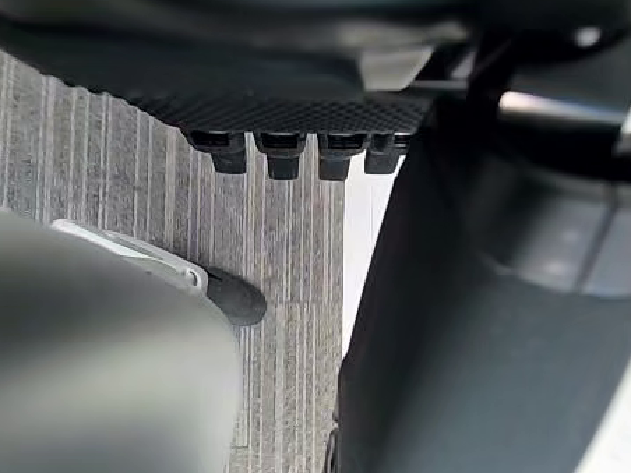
Input: What's the camera's distance to point (219,209)? Measure in m.
Output: About 0.633 meters from the camera.
Input: How far apart, point to point, are point (310,399) and point (91,120)? Measure in m.
Output: Straight line: 0.526 meters.
Input: Need depth of point (105,349) from the camera. Measure in m.
Output: Its depth is about 0.128 meters.
